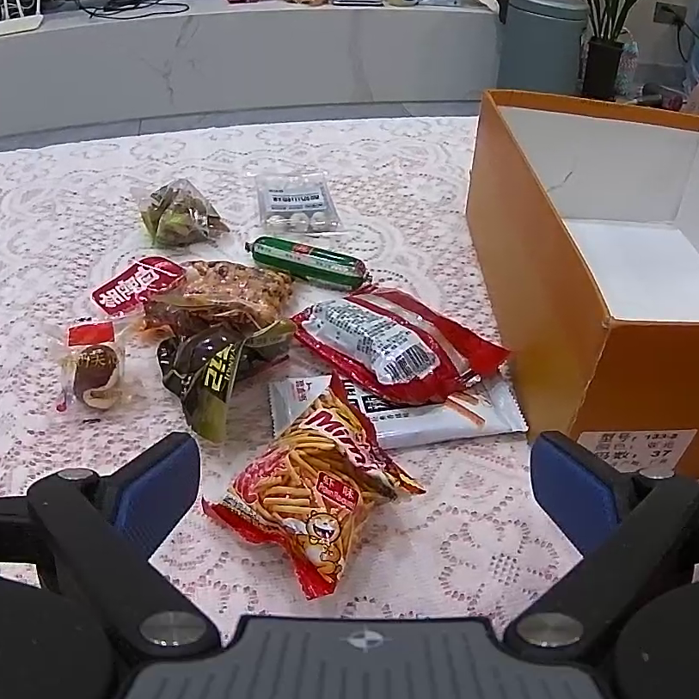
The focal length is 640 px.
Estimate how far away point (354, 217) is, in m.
0.537
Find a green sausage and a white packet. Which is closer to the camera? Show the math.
Green sausage: pixel (308, 262), depth ≈ 44.8 cm
White packet: pixel (439, 417), depth ≈ 34.0 cm
Compare the depths: 34.0 < 44.8
Answer: white packet
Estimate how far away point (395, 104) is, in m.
1.888
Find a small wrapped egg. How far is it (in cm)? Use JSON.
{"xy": [95, 374], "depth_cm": 32.9}
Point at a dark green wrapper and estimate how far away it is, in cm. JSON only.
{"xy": [224, 374], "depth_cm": 30.7}
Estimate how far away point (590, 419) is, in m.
0.279
